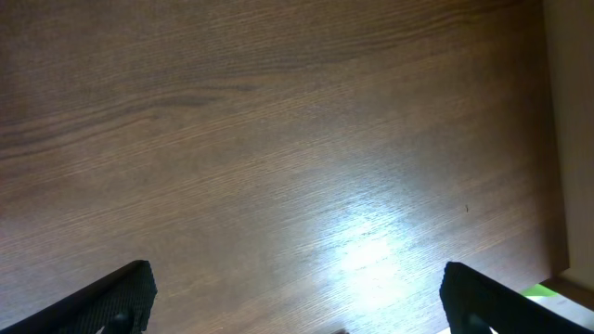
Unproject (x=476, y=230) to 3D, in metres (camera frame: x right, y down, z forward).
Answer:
(0.243, 0.086, 0.399)

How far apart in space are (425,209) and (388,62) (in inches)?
7.25

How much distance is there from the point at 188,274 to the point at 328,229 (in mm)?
161

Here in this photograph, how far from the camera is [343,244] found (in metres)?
0.357

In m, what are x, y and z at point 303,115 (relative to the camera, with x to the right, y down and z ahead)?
(0.010, -0.054, 0.324)

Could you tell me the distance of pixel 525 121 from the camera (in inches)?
15.44

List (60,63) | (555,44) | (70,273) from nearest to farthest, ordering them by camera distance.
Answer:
1. (60,63)
2. (70,273)
3. (555,44)

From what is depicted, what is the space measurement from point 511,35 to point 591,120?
14.3cm

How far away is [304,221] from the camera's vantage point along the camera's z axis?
34.2cm

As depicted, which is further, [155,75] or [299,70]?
[299,70]

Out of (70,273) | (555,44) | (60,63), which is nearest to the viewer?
(60,63)

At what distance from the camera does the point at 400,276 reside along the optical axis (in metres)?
0.381

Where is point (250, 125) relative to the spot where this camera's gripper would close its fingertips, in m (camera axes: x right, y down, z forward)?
(-0.046, -0.077, 0.219)

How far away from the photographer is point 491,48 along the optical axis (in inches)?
14.35

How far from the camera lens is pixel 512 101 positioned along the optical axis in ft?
1.255

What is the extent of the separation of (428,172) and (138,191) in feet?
1.076

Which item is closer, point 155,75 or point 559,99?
point 155,75

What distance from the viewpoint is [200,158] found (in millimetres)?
308

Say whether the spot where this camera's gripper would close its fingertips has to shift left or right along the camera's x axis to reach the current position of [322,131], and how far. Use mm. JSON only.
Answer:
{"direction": "right", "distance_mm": 31}

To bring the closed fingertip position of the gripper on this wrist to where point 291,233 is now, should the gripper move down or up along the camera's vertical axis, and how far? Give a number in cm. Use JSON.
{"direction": "down", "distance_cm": 4.1}

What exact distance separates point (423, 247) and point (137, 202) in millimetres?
339

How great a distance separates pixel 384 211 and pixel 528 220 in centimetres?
22.6

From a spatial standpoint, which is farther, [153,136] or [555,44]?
[555,44]

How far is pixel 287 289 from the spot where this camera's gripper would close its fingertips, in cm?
27.7

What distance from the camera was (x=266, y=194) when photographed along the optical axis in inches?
12.92

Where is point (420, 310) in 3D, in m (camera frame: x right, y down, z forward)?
(0.168, 0.192, 0.396)

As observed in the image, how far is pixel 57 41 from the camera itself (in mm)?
267
